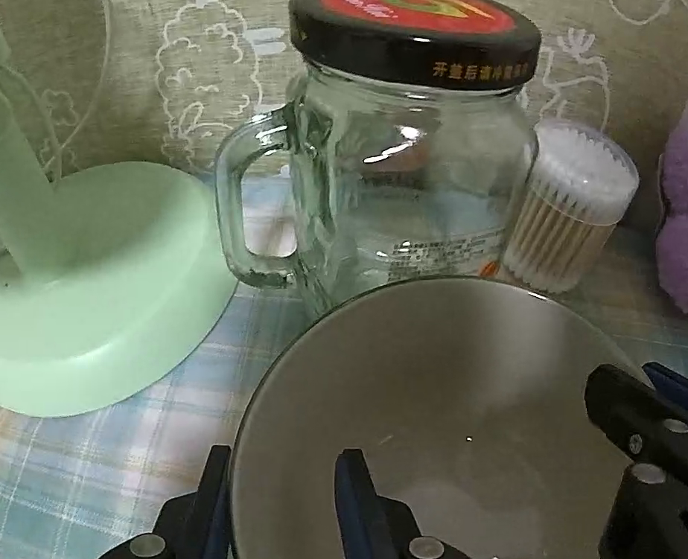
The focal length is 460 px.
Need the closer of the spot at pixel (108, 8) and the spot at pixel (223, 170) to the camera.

The spot at pixel (223, 170)

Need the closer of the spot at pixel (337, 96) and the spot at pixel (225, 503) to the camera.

The spot at pixel (225, 503)

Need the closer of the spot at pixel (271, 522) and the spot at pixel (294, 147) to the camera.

The spot at pixel (271, 522)

